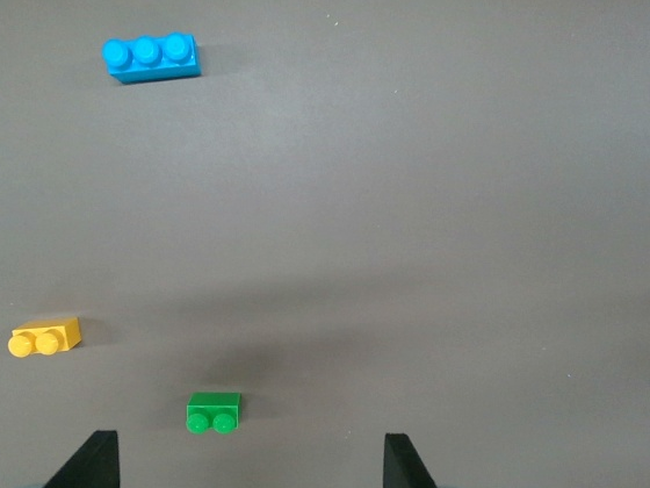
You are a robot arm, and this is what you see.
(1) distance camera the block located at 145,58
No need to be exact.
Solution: 46 cm
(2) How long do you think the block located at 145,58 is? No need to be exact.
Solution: 10 cm
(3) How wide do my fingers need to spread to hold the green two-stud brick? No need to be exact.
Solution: 6 cm
